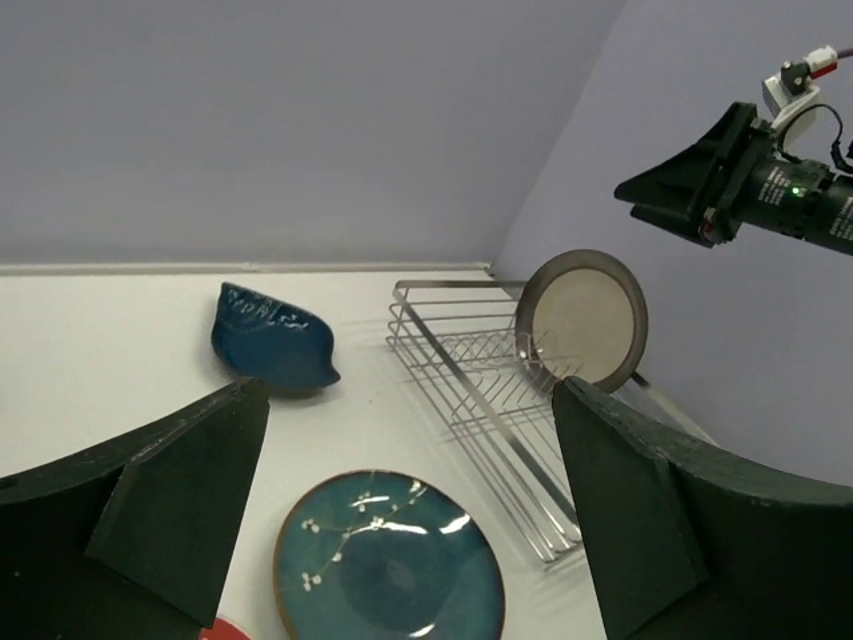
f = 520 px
Is the blue plate at (x=380, y=559) inside 16 centimeters of the manipulator's finger tips?
Options: Yes | No
No
